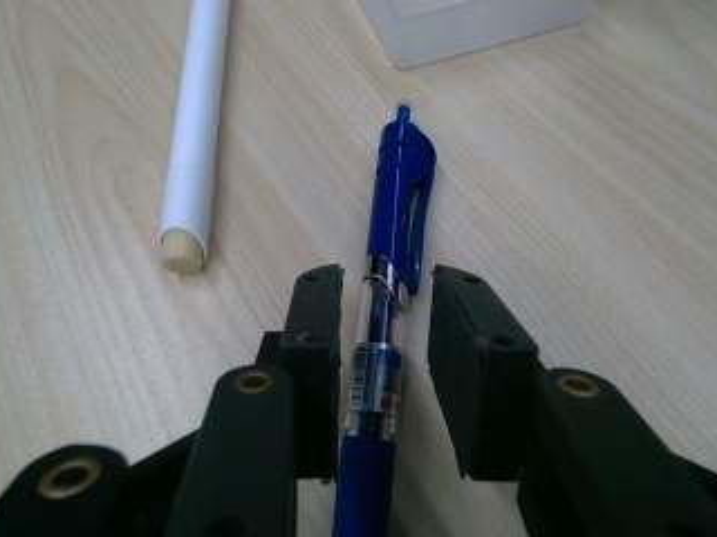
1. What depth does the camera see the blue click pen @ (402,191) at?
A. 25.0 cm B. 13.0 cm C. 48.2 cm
B. 13.0 cm
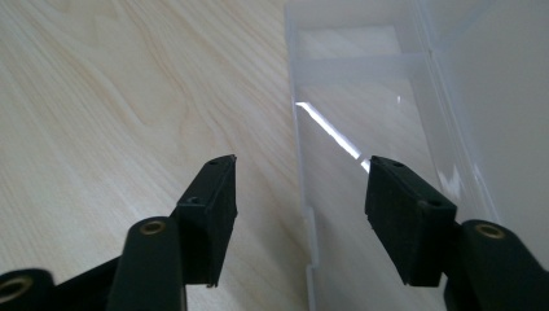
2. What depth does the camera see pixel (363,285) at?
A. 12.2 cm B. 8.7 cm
A. 12.2 cm
